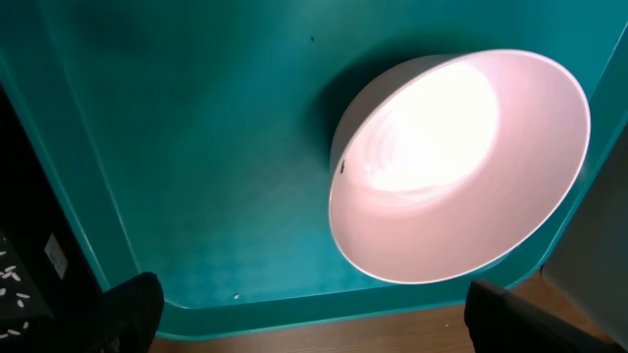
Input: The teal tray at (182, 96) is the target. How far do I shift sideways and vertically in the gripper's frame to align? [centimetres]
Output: left by 6.1 cm / up by 4.1 cm
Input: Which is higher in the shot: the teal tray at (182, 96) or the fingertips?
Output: the teal tray at (182, 96)
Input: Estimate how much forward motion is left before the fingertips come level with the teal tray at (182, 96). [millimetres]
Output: approximately 78 mm
